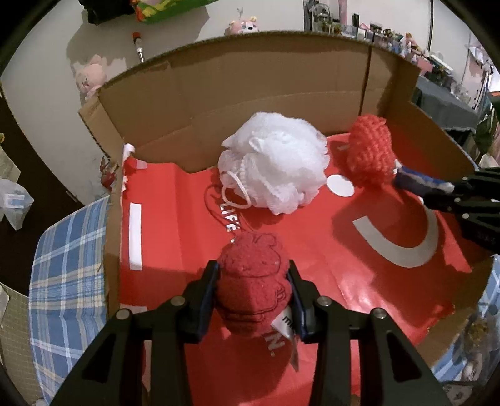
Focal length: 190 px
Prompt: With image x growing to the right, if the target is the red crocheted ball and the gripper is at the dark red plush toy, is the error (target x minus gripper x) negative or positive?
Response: positive

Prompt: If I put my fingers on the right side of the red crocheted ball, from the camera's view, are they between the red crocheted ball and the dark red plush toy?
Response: no

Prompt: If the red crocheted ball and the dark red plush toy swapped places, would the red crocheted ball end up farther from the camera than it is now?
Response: no

